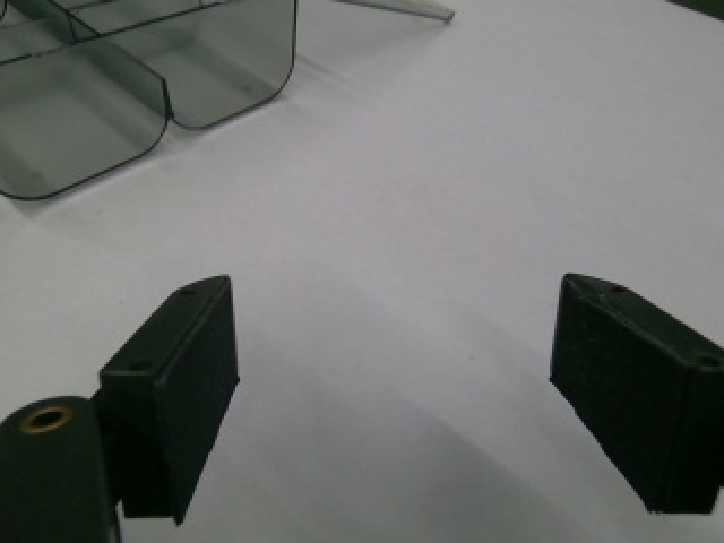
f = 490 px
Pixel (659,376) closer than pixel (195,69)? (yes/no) yes
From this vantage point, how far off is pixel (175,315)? 8 cm
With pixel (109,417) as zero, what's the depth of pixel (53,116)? 8 cm
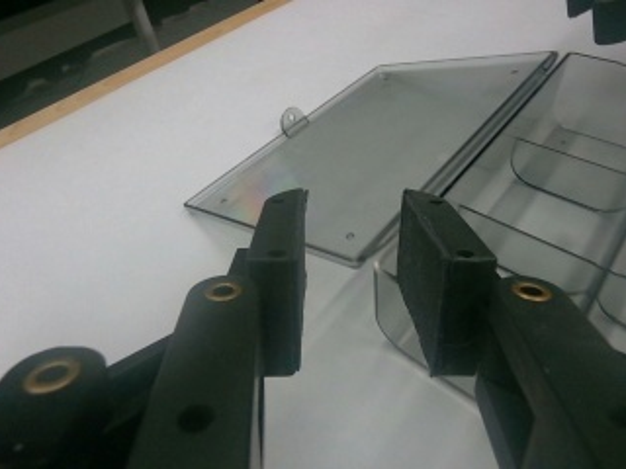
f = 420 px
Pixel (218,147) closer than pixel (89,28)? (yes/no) yes
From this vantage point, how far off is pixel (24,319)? 19 cm
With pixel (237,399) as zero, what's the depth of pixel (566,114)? 18 cm
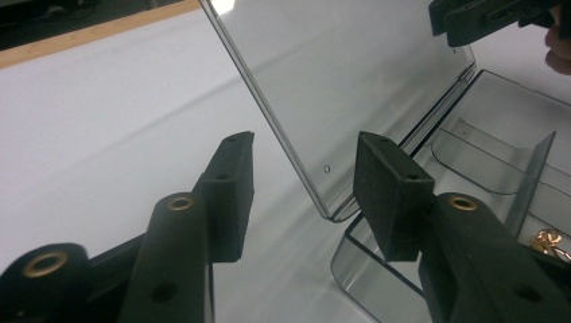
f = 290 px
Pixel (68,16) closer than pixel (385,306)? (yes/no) no
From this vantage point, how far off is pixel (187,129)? 21 cm
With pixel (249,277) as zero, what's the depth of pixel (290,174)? 4 cm
